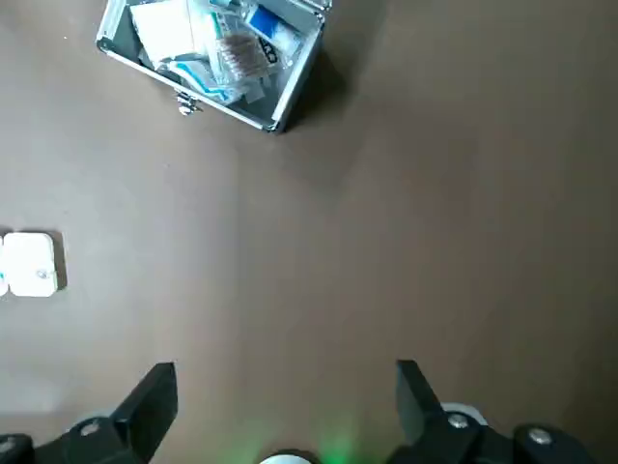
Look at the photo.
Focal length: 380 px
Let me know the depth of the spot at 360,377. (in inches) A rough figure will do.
27
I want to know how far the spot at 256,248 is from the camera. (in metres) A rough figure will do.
0.64
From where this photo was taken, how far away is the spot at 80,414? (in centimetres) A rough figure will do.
70
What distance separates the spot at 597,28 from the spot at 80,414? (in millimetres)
1104
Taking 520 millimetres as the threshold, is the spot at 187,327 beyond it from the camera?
Yes
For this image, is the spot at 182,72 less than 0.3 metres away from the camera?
No
